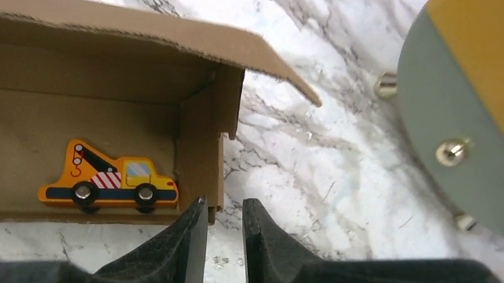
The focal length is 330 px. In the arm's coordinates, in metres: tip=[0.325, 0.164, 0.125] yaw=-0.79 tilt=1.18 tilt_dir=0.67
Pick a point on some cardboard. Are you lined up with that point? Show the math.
Cardboard: at (135, 82)
Spot straight below the gripper: (191, 225)
Error right in the image ≈ -0.047 m
Error up in the image ≈ 0.097 m
Image right, in the arm's axes = (cos(yaw), sin(yaw)) = (cos(-0.79), sin(-0.79)) = (0.704, -0.710)
Image up, in the arm's axes = (-sin(yaw), cos(yaw)) = (0.710, 0.704)
Move = error right * image right + error up * image up = -0.047 * (0.704, -0.710) + 0.097 * (0.710, 0.704) = (0.036, 0.102) m
Target = tip + move = (0.325, 0.164) + (0.036, 0.102) = (0.361, 0.266) m
Distance to move = sqrt(0.036^2 + 0.102^2) = 0.108 m
Lined up (within 0.02 m)? 0.108 >= 0.02, so no
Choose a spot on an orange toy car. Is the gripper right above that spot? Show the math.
Orange toy car: at (95, 181)
Spot straight below the gripper: (191, 225)
Error right in the image ≈ -0.069 m
Error up in the image ≈ 0.026 m
Image right, in the arm's axes = (cos(yaw), sin(yaw)) = (cos(-0.79), sin(-0.79)) = (0.704, -0.710)
Image up, in the arm's axes = (-sin(yaw), cos(yaw)) = (0.710, 0.704)
Move = error right * image right + error up * image up = -0.069 * (0.704, -0.710) + 0.026 * (0.710, 0.704) = (-0.030, 0.067) m
Target = tip + move = (0.325, 0.164) + (-0.030, 0.067) = (0.295, 0.231) m
Distance to move = sqrt((-0.030)^2 + 0.067^2) = 0.073 m
Lined up (within 0.02 m)? 0.073 >= 0.02, so no
